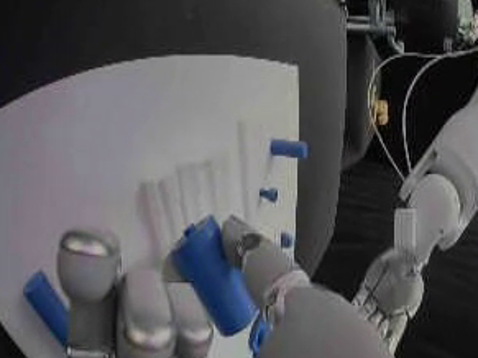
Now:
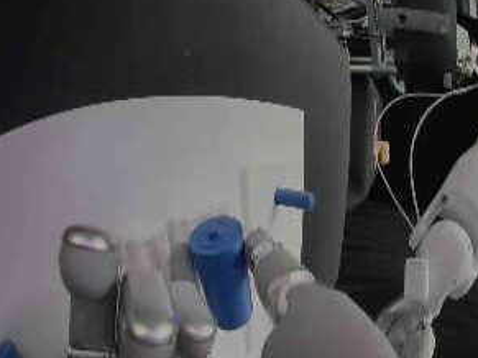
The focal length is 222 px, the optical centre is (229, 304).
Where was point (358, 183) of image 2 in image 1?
[356, 142]
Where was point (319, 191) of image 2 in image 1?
[314, 142]
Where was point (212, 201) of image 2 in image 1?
[212, 149]
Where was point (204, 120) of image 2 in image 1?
[204, 76]
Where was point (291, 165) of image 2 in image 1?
[286, 118]
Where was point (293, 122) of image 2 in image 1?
[287, 78]
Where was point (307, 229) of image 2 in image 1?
[303, 177]
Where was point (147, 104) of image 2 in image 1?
[152, 62]
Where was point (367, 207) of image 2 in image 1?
[363, 167]
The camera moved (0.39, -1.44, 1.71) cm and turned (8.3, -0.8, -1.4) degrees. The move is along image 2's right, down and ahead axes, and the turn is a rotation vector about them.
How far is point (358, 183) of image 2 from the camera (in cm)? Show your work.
In image 1: (356, 142)
Lens distortion: too large to triangulate
Depth by eye ≈ 119.2 cm
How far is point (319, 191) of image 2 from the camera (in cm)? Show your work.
In image 1: (314, 142)
Lens distortion: too large to triangulate
Depth by eye ≈ 37.5 cm
